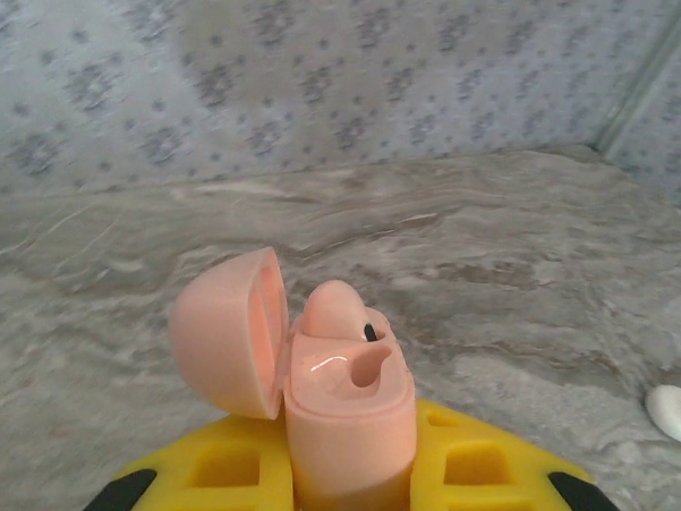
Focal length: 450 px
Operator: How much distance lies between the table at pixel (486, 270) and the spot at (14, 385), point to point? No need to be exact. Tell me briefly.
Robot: Close to 17 in.
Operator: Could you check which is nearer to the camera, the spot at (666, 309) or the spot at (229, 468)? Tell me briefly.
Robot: The closer one is the spot at (229, 468).
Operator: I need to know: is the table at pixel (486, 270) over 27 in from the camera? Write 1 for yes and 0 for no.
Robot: 0
